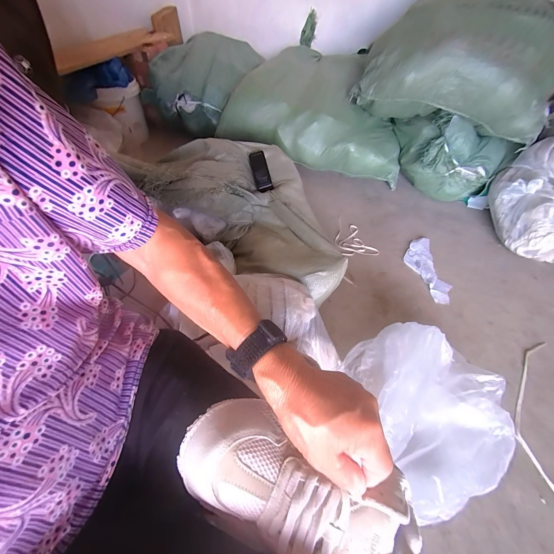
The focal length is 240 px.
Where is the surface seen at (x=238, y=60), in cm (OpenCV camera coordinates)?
(-21.6, -122.6, 138.6)

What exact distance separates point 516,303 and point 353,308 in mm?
615

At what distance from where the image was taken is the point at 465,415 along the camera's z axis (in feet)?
1.665

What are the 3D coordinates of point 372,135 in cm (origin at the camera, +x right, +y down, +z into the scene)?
(45.1, -66.8, 115.2)

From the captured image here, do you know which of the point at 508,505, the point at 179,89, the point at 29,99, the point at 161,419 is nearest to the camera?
the point at 29,99

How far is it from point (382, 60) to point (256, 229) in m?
0.936

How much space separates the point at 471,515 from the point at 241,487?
2.131 ft

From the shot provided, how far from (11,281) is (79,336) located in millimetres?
61

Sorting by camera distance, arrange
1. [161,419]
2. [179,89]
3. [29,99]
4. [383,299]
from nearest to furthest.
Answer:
[29,99]
[161,419]
[383,299]
[179,89]

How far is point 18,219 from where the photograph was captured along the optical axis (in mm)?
150

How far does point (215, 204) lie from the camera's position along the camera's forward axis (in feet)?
2.446

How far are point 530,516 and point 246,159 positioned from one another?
1.183 m

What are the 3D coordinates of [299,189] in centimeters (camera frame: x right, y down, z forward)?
(7.7, -29.9, 83.8)

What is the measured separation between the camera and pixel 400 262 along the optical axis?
958mm

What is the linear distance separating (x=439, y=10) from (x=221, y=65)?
3.396ft

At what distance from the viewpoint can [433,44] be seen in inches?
39.87

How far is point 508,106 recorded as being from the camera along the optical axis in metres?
0.943

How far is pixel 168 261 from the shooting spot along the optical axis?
223mm

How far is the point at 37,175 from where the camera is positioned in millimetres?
150

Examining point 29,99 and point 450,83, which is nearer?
point 29,99

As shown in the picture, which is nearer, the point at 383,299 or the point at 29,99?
the point at 29,99

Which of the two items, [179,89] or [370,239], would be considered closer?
[370,239]

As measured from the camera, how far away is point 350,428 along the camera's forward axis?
0.186 metres
